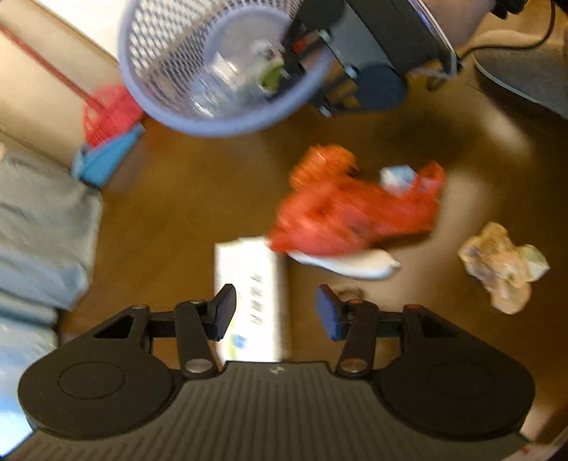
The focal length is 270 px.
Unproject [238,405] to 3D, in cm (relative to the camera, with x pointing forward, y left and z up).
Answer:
(4.9, 1.0, -3.7)

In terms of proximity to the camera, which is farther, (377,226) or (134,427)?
(377,226)

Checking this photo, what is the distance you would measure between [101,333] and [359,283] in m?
0.218

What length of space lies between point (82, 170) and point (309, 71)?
674 mm

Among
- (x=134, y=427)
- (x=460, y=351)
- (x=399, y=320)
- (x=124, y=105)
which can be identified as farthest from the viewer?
(x=124, y=105)

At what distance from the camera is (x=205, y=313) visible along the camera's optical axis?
4.10 inches

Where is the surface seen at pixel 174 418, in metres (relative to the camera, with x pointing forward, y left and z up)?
(0.042, 0.023, -0.039)

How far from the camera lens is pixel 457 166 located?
22.8 centimetres

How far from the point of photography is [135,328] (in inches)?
3.05

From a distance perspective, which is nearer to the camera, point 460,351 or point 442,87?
point 460,351

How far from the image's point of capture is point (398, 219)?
8.01 inches

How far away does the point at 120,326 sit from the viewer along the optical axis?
0.080 meters

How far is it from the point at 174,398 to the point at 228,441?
0.73 inches

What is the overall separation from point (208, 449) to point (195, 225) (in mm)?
363

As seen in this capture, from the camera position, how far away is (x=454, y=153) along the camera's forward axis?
23.3 cm

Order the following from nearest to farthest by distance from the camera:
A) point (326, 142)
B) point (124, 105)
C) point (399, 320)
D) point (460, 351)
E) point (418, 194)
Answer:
point (460, 351)
point (399, 320)
point (418, 194)
point (326, 142)
point (124, 105)

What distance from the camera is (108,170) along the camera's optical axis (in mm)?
610

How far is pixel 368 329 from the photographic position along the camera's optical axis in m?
0.082

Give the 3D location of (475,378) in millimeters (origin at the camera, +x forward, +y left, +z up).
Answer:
(48, -51, -37)

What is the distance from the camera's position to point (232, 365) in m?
0.063

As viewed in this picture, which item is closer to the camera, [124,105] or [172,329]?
[172,329]

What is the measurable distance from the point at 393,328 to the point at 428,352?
0.030 m

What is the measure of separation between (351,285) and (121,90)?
30.99 inches
